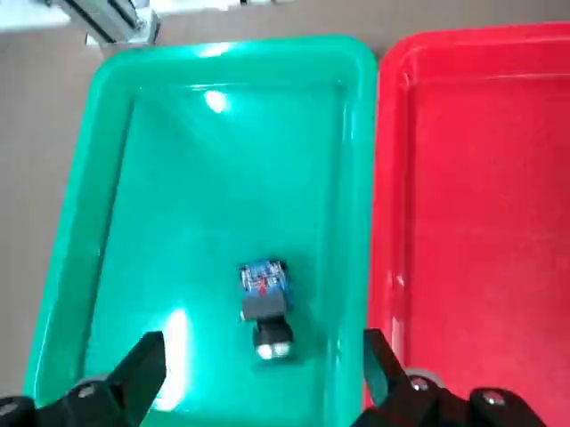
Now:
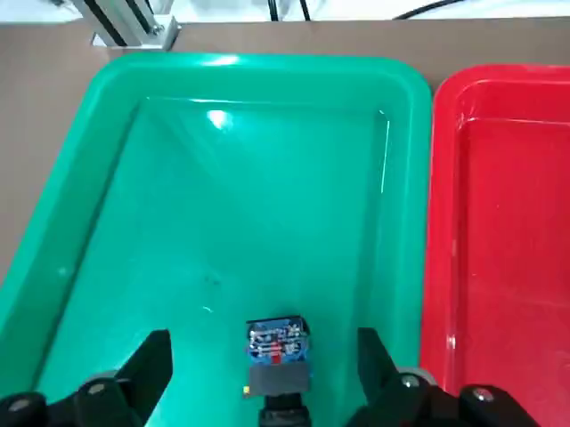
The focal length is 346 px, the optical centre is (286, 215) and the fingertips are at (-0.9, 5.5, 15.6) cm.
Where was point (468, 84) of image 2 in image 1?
[408, 50]
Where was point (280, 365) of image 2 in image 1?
[265, 296]
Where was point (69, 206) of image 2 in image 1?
[91, 194]
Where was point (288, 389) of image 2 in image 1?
[272, 312]
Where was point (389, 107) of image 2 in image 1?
[345, 76]
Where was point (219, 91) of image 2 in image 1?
[201, 76]
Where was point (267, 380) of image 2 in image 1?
[256, 308]
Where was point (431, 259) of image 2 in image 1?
[378, 204]
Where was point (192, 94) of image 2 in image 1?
[178, 81]
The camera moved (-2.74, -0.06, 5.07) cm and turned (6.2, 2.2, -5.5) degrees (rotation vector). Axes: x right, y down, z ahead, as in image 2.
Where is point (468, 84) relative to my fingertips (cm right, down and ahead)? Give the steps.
In image 1: (408, 50)
Lens distortion: small
With the camera's turn undone = (408, 50) rotated by (-6.2, -2.2, 5.5) degrees = (401, 107)
Parallax in x = 401 − 468 = -67 px
Pixels from centre = 401 − 286 = 115 px
Depth = (focal length × move right − pixels from centre × move ahead) / parallax = (346 × (-2.74) − 115 × 5.07) / (-67) = (-948.04 − 583.05) / (-67) = -1531.09 / (-67) = 22.9 cm
Right of the camera ≈ 12.3 cm
Down from the camera ≈ -8.7 cm
Offset = (right, down, depth) − fingertips = (12.3, -8.7, 22.9) − (-0.9, 5.5, 15.6) = (13.2, -14.2, 7.3) cm
Would the fingertips close on that exact spot? no
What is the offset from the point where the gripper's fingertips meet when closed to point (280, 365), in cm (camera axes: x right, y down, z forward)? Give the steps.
In image 1: (265, 296)
Lens distortion: small
With the camera's turn undone = (265, 296) rotated by (-6.2, -2.2, 5.5) degrees = (241, 334)
Parallax in x = 241 − 280 = -39 px
Pixels from centre = 241 − 286 = -45 px
Depth = (focal length × move right − pixels from centre × move ahead) / parallax = (346 × (-2.74) − (-45) × 5.07) / (-39) = (-948.04 − (-228.15)) / (-39) = -719.89 / (-39) = 18.5 cm
Right of the camera = (x − centre x) × depth / focal length = (280 − 286) × 18.5 / 346 = -0.3 cm
Down from the camera = (y − centre y) × depth / focal length = (365 − 215) × 18.5 / 346 = 8.0 cm
Offset = (right, down, depth) − fingertips = (-0.3, 8.0, 18.5) − (-0.9, 5.5, 15.6) = (0.6, 2.5, 2.9) cm
Would the fingertips close on that exact spot? no
